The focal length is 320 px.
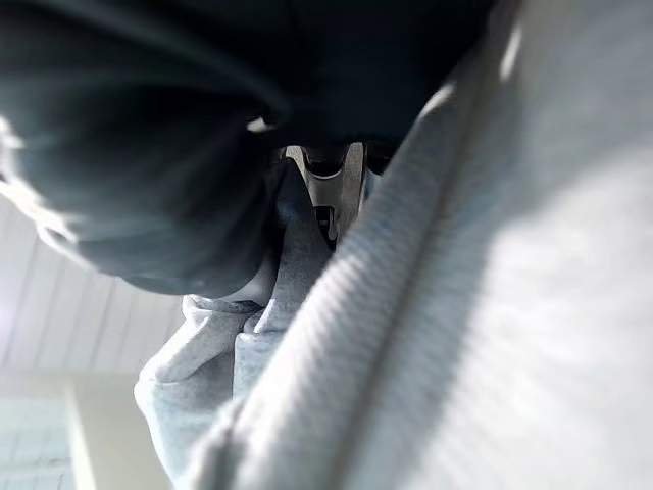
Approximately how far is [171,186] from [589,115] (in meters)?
0.06

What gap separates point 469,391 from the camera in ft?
0.14

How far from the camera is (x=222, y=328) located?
9.3 cm

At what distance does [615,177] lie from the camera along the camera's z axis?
39 mm

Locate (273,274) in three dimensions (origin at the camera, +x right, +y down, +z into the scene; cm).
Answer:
(-1.0, 0.4, 8.5)

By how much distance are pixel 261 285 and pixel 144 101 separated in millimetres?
48

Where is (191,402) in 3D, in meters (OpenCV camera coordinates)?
(-0.035, 0.041, 0.094)

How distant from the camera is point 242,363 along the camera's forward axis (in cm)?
8.2

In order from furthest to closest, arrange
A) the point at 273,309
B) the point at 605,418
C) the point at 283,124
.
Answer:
the point at 273,309, the point at 283,124, the point at 605,418

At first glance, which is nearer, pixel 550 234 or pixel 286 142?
pixel 550 234

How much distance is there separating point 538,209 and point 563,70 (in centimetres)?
1.9

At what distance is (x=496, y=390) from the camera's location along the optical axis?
0.136 ft

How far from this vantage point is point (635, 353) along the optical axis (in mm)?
35

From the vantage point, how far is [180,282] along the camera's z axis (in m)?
0.08

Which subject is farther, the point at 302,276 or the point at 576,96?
the point at 302,276

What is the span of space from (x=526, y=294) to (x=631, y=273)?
0.01m

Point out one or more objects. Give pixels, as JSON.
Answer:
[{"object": "cloth", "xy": [296, 255]}]

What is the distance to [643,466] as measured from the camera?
0.04 m
